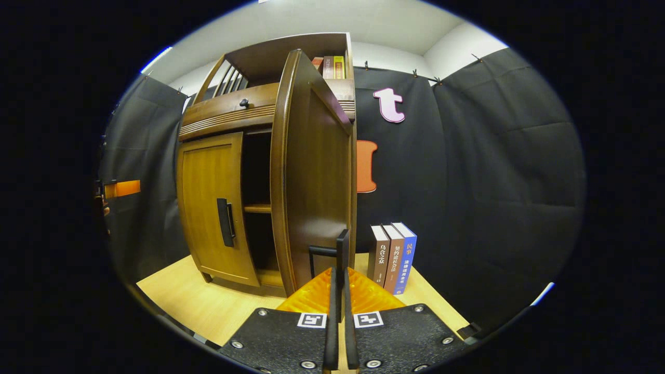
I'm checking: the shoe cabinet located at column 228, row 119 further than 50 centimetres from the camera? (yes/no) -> No
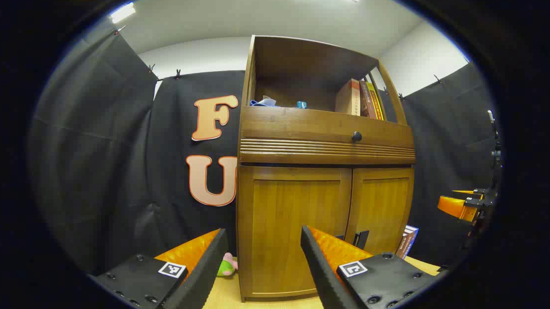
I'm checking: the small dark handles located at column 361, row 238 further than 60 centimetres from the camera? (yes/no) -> No
